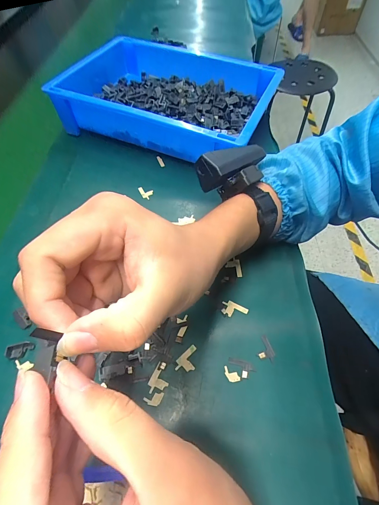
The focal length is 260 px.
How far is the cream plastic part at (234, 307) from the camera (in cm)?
27.0
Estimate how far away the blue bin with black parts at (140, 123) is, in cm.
41.5
